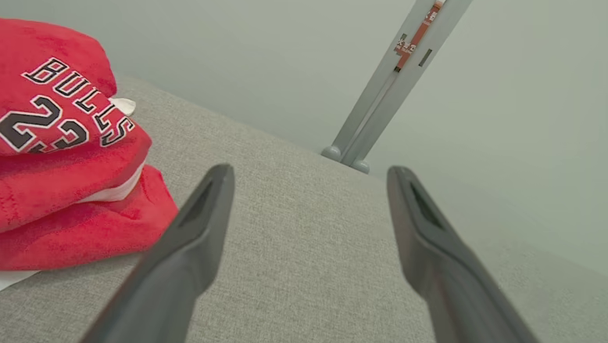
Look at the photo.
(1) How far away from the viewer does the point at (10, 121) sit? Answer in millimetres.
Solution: 182
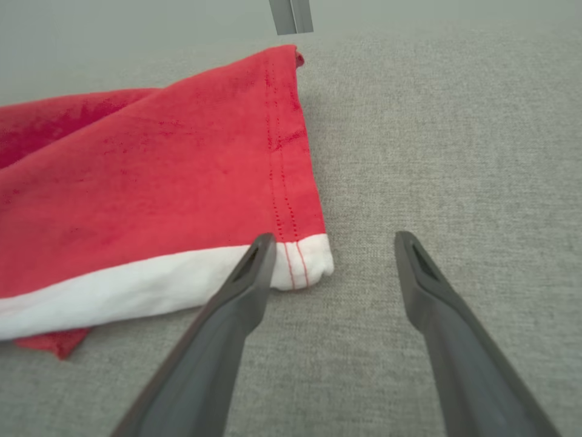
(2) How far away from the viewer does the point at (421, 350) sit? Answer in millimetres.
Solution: 95
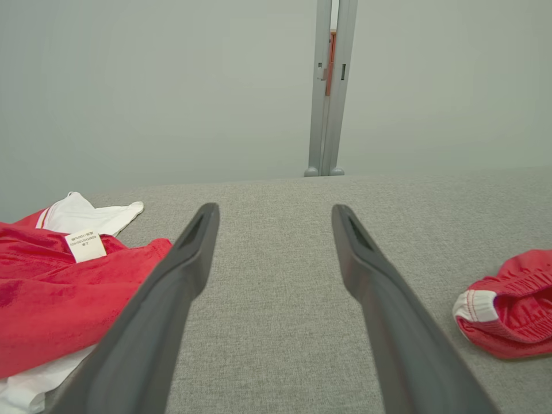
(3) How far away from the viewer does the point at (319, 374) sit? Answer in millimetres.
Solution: 196
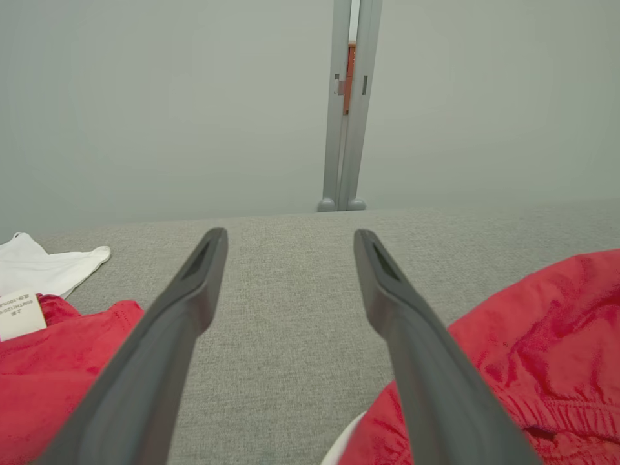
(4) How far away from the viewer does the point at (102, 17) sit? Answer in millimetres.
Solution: 470
